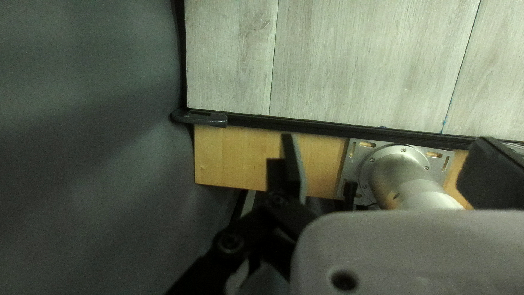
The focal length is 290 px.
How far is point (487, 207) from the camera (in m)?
0.131
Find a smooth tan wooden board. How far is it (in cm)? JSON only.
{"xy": [230, 26], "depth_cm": 49.9}
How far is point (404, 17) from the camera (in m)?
0.465
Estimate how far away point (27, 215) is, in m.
0.256
